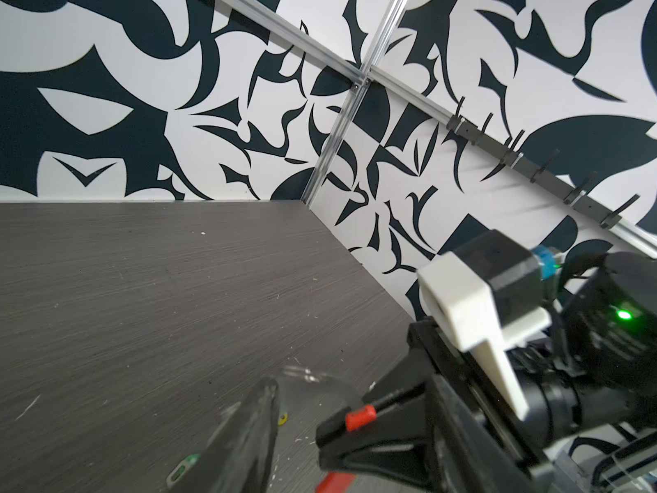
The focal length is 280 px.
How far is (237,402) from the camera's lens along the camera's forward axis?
15.84 inches

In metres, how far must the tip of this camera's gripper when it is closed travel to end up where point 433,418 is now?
0.029

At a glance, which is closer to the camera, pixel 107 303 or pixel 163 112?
pixel 107 303

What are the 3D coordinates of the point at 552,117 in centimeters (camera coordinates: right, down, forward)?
(49.2, -26.3, 55.6)

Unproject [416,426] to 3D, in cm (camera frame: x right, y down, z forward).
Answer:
(4.7, 8.8, 14.4)

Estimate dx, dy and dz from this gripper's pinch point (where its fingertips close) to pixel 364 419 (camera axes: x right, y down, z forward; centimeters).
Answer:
(1.4, 4.2, 5.8)

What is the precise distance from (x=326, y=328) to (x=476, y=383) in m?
0.441

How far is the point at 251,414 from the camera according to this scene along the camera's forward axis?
77 mm

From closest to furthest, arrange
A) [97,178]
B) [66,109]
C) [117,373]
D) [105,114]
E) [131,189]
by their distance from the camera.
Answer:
[117,373]
[66,109]
[105,114]
[97,178]
[131,189]

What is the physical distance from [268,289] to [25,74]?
0.473m

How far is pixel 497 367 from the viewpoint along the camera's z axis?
0.129 meters

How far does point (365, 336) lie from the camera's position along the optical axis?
2.013 feet

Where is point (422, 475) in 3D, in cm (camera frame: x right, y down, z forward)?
(5.5, 12.3, 15.9)

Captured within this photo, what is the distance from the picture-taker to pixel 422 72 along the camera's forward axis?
2.362 ft

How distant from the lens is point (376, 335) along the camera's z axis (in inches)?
24.87

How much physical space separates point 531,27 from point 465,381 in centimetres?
76.4

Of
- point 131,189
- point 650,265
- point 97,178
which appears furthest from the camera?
point 131,189

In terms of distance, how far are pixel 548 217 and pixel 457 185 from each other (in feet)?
0.700

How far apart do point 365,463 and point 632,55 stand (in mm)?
791

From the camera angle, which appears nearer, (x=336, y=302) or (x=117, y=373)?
(x=117, y=373)

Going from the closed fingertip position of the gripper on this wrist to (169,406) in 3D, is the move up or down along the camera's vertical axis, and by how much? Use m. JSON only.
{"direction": "down", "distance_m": 0.138}

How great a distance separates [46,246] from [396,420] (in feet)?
1.826

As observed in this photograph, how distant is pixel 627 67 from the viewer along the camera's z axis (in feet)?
1.563

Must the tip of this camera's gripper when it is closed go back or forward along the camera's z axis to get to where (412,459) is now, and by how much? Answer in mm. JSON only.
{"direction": "forward", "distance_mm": 67}

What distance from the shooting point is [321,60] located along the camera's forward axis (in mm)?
708

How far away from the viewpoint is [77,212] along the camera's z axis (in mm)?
520

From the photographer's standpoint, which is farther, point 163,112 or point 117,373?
point 163,112
